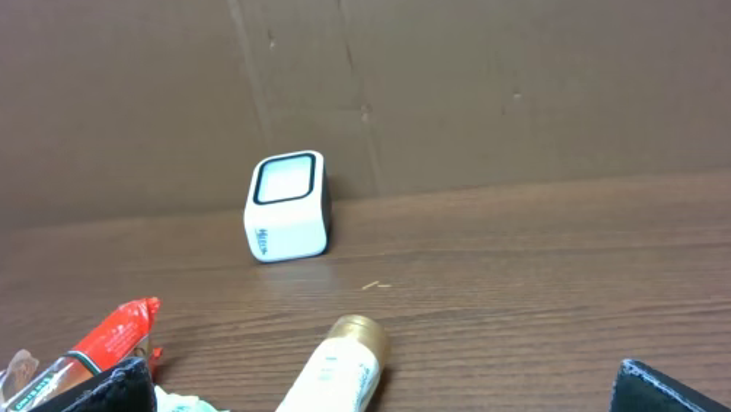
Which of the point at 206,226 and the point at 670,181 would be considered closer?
the point at 670,181

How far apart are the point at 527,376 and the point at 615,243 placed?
0.194 meters

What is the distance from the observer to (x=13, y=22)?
695 mm

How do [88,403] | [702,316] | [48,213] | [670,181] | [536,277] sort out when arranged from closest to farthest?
[88,403] → [702,316] → [536,277] → [670,181] → [48,213]

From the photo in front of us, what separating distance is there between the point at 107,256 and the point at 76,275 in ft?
0.158

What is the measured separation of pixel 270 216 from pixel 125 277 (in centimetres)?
21.6

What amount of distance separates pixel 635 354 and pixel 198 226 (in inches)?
22.59

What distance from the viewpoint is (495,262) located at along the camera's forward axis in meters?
0.453

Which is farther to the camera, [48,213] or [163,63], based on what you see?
[48,213]

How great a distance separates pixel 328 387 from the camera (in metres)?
0.293

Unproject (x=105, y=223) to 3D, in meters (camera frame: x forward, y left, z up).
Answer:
(0.787, 0.427, -0.029)

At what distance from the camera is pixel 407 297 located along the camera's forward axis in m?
0.433

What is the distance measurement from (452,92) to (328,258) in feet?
0.829

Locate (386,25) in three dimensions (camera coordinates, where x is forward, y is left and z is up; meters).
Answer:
(0.565, -0.026, 0.216)

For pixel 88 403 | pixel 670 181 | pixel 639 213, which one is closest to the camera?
pixel 88 403

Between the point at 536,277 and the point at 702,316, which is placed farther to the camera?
the point at 536,277

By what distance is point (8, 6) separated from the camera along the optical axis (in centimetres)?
68.6

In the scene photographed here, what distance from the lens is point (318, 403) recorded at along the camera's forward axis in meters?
0.286

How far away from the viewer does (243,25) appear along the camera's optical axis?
0.609 m

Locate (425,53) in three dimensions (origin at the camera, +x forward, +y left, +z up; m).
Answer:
(0.567, -0.073, 0.184)

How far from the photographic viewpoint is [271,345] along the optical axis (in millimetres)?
408

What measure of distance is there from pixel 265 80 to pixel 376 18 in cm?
17.2

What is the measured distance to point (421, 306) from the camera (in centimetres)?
41.7
